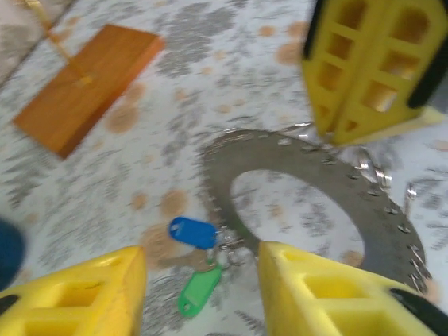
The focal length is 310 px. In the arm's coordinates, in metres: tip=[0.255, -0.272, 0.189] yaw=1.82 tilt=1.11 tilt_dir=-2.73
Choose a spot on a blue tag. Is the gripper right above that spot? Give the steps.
Blue tag: at (191, 232)
Going straight down, the gripper lands at: (274, 323)
Error right in the image ~ -0.061 m
Error up in the image ~ 0.073 m
Image right, in the arm's axes = (cos(yaw), sin(yaw)) = (cos(1.82), sin(1.82)) = (-0.247, 0.969)
Image up, in the arm's axes = (-sin(yaw), cos(yaw)) = (-0.969, -0.247)
Move = error right * image right + error up * image up = -0.061 * (-0.247, 0.969) + 0.073 * (-0.969, -0.247) = (-0.056, -0.077) m
Goal = tip + move = (0.255, -0.272) + (-0.056, -0.077) = (0.199, -0.349) m
Distance to move = sqrt((-0.056)**2 + (-0.077)**2) = 0.095 m
Lined up (within 0.02 m)? 0.095 >= 0.02, so no
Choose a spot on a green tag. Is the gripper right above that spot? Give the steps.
Green tag: at (199, 287)
Going straight down, the gripper lands at: (274, 323)
Error right in the image ~ -0.056 m
Error up in the image ~ 0.028 m
Image right, in the arm's axes = (cos(yaw), sin(yaw)) = (cos(1.82), sin(1.82)) = (-0.247, 0.969)
Image up, in the arm's axes = (-sin(yaw), cos(yaw)) = (-0.969, -0.247)
Move = error right * image right + error up * image up = -0.056 * (-0.247, 0.969) + 0.028 * (-0.969, -0.247) = (-0.013, -0.061) m
Goal = tip + move = (0.255, -0.272) + (-0.013, -0.061) = (0.242, -0.333) m
Distance to move = sqrt((-0.013)**2 + (-0.061)**2) = 0.062 m
Lined up (within 0.02 m)? 0.062 >= 0.02, so no
